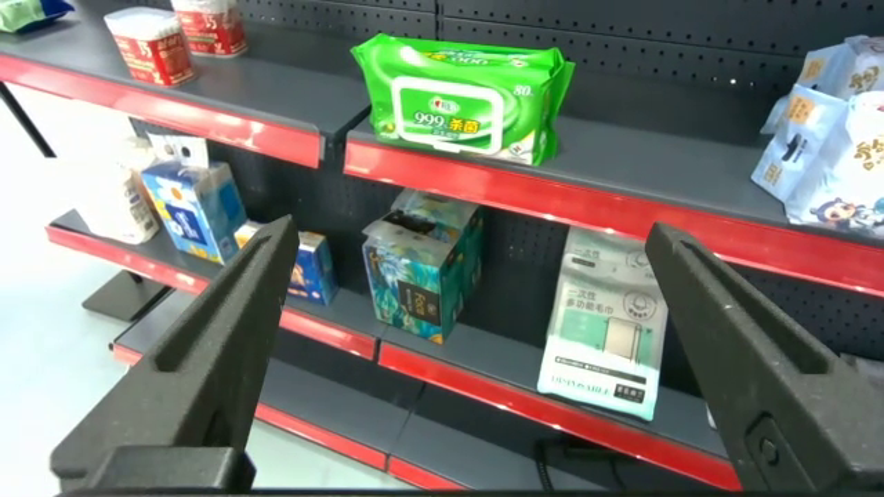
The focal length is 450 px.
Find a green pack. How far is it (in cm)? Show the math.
Position in the image: (460, 101)
Edge pixels: (367, 92), (560, 108)
Span in the image = √((560 − 367)² + (108 − 92)²) = 194 px
True span ≈ 19.8 cm
Depth = focal length × true span / span in the image = 450 × 19.8 / 194 = 45.9 cm
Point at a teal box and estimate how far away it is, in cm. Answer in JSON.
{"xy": [420, 262], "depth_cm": 67.2}
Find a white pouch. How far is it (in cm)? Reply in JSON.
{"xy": [605, 338], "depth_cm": 69.4}
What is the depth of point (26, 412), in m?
1.479
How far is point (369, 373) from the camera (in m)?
1.139
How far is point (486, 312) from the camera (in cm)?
82.1
